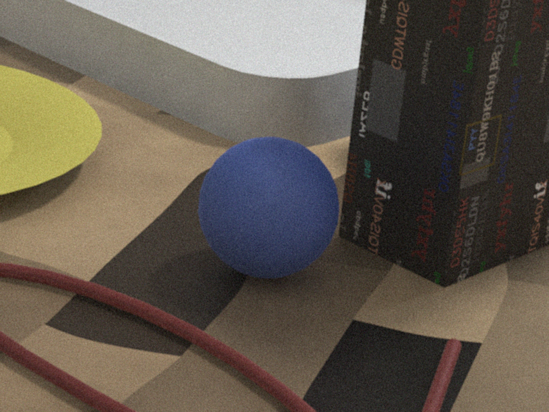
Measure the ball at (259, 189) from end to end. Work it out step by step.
Physical size ≈ 5.6 cm
Opposite edges: (237, 144), (300, 270)
Size in pixels = sqrt((300 - 237)^2 + (270 - 144)^2) = 141 px
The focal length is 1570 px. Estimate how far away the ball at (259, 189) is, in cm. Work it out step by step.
Depth = focal length * physical size / size in pixels = 1570 * 5.6 / 141 = 62.4 cm
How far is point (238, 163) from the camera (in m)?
0.61
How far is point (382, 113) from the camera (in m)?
0.65
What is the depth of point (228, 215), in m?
0.61
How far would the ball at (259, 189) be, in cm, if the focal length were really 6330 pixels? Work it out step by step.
Depth = focal length * physical size / size in pixels = 6330 * 5.6 / 141 = 251.4 cm
